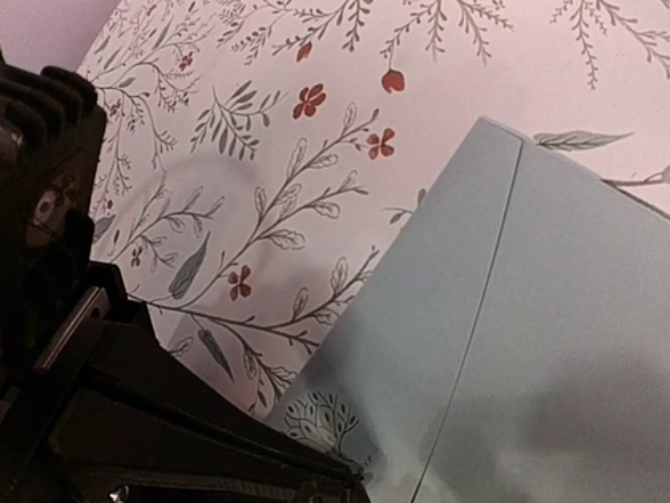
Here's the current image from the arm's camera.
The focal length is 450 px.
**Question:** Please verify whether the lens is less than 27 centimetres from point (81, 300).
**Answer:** Yep.

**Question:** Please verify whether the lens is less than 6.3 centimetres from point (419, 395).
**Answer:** Nope.

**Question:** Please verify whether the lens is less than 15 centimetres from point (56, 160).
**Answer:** Yep.

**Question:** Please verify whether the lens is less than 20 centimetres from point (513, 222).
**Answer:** Yep.

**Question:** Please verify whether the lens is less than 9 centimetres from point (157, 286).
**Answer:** Nope.

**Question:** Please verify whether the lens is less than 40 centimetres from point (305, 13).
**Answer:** Yep.

